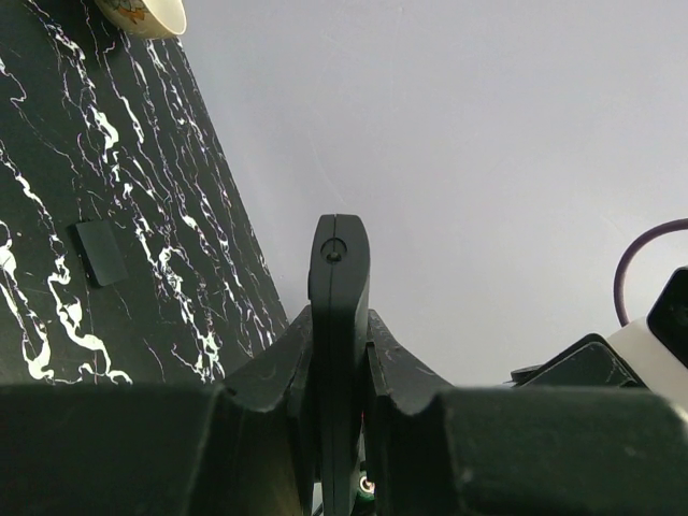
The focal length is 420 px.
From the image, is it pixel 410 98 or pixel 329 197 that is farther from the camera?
pixel 329 197

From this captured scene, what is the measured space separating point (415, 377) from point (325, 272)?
0.029 meters

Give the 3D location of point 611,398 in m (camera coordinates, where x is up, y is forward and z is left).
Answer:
(-0.011, 0.034, -0.022)

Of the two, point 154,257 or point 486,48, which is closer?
point 154,257

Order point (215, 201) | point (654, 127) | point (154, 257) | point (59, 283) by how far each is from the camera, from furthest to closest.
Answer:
point (654, 127) → point (215, 201) → point (154, 257) → point (59, 283)

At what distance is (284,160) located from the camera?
733mm

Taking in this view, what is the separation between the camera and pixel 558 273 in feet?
2.378

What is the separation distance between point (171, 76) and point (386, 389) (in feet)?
2.043

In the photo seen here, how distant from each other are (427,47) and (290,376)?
2.266 ft

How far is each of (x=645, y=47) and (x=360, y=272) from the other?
75.1cm

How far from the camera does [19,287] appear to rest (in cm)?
28.5

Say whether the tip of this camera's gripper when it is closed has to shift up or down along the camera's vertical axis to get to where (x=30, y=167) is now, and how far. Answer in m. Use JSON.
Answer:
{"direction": "up", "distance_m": 0.093}

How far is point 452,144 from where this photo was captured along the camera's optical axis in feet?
2.267

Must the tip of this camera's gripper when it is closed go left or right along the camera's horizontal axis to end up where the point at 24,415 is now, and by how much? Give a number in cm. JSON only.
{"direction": "left", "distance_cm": 2.3}

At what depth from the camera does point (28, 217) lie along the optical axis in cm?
30.6

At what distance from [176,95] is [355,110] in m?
0.279

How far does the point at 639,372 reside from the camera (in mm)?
180

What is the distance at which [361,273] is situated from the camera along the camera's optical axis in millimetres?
90

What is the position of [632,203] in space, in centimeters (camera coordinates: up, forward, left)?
(9.5, 67.4, -46.7)

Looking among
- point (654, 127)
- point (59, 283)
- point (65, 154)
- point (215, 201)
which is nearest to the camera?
point (59, 283)

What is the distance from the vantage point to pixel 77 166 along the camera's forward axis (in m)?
0.367

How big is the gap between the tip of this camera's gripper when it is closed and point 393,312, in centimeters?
65.0

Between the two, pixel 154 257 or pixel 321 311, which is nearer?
pixel 321 311

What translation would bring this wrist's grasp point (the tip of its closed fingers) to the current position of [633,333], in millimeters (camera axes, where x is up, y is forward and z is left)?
(-15, 46, -138)

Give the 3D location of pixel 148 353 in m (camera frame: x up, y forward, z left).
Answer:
(-0.085, 0.388, 0.183)

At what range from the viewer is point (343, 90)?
69.1 centimetres

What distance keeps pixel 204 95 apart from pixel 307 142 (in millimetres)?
188
